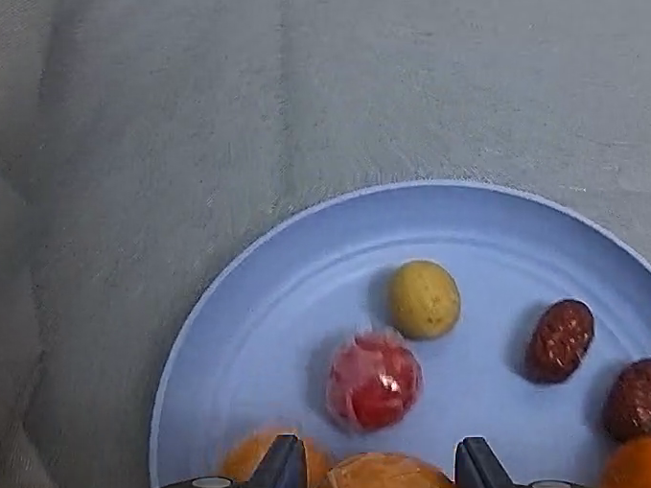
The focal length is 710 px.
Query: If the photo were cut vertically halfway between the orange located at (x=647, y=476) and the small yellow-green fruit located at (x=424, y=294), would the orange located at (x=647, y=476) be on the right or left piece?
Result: right
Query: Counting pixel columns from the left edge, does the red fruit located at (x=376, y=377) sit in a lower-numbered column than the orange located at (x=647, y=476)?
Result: yes
